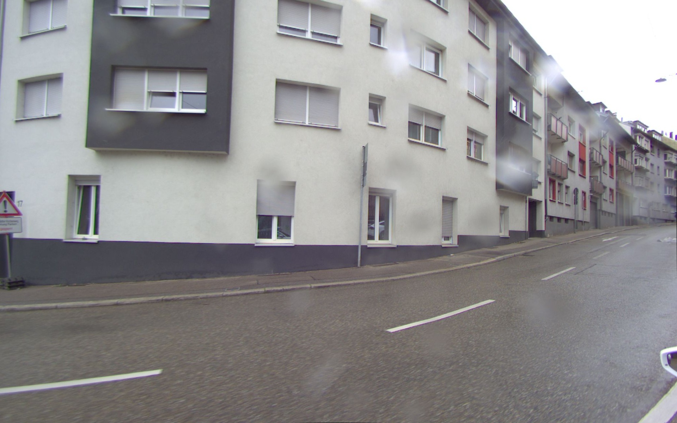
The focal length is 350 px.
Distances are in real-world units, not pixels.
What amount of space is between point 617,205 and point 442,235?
42.1 metres

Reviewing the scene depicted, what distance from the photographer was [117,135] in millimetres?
10577

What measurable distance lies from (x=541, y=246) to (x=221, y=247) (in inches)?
620

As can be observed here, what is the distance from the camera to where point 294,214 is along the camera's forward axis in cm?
1141

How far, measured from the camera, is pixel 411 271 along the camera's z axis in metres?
10.9

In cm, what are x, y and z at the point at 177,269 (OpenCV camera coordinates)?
(-504, 164, 1072)

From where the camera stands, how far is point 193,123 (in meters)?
10.6

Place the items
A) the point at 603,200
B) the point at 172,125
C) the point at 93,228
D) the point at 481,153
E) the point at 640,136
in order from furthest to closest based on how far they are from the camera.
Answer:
the point at 640,136 > the point at 603,200 > the point at 481,153 > the point at 93,228 > the point at 172,125

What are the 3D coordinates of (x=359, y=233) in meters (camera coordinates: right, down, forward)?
(0.64, 0.65, 12.05)

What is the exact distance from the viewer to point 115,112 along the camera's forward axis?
1058cm

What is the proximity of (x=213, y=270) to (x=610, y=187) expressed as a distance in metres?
47.2

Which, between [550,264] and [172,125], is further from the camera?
[550,264]

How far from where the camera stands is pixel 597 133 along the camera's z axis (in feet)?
111

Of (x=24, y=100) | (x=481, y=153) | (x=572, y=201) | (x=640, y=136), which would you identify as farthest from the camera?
(x=640, y=136)

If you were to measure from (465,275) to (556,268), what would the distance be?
9.71 feet

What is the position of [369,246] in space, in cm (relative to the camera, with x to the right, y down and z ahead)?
(101, 109, 1225)

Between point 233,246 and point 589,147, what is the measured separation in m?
39.6

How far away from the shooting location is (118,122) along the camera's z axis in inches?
416

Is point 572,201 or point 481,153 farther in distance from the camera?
point 572,201

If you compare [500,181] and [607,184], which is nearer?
[500,181]

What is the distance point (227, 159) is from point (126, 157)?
3.12 m

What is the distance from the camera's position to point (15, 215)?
11.3 metres

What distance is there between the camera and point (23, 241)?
37.6 ft
